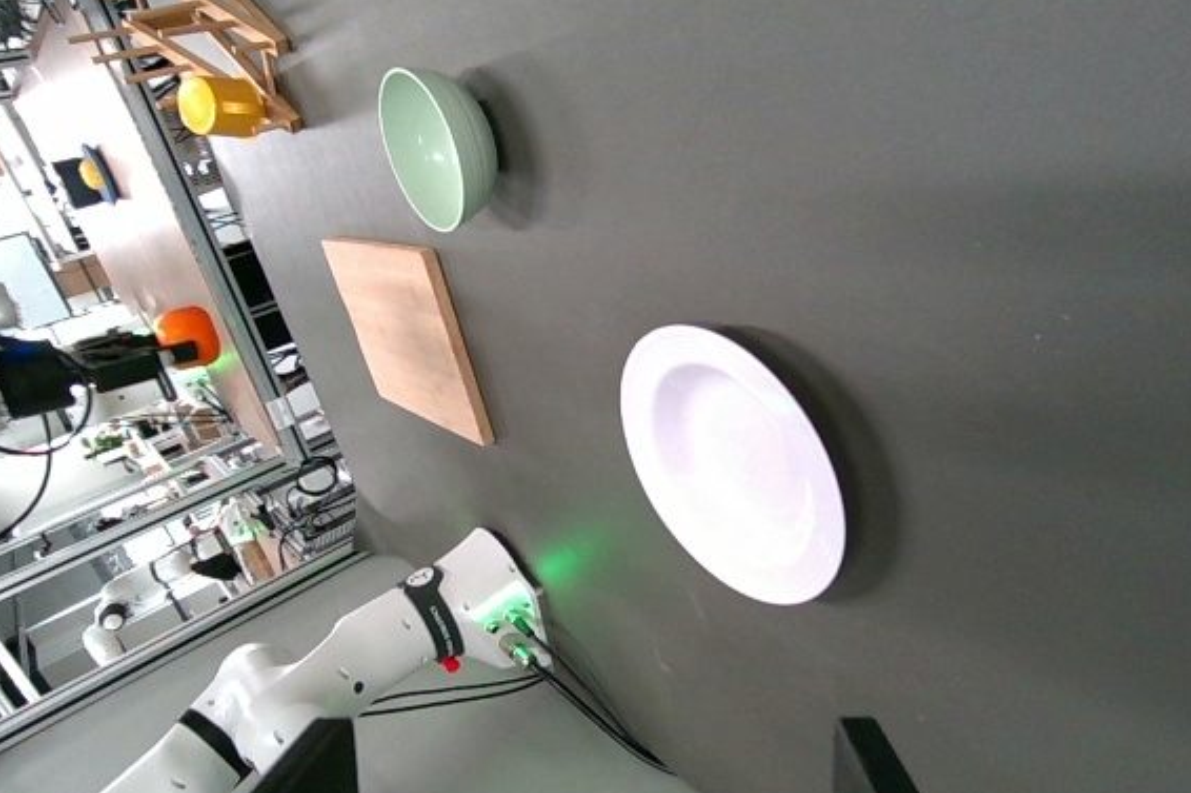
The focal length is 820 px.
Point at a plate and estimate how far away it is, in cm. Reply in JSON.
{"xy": [733, 461], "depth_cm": 60.4}
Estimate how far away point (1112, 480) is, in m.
0.389
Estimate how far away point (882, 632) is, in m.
0.570
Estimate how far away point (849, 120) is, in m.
0.415
